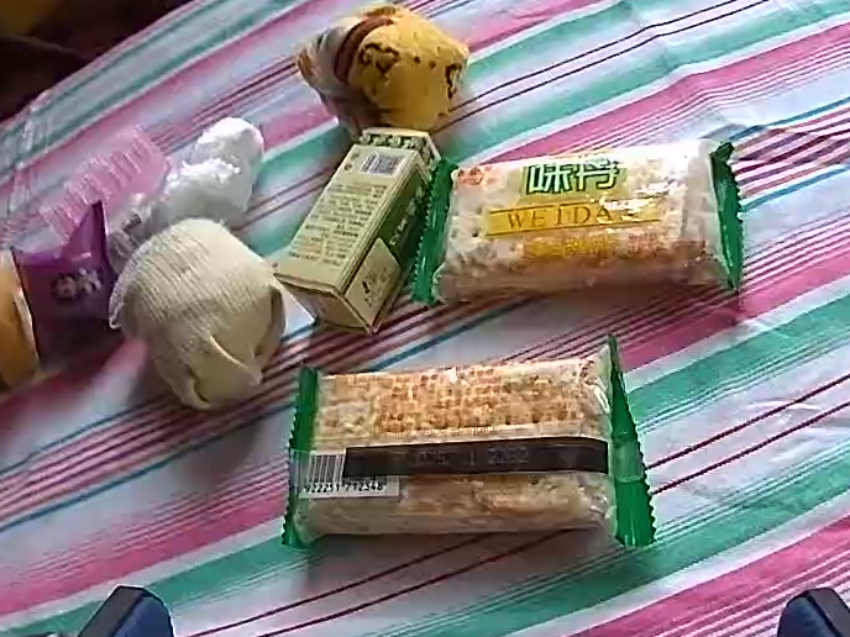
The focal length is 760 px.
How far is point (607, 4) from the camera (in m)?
0.310
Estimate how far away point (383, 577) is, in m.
0.224
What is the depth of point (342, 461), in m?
0.227
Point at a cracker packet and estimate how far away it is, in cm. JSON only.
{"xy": [520, 446], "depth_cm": 21.4}
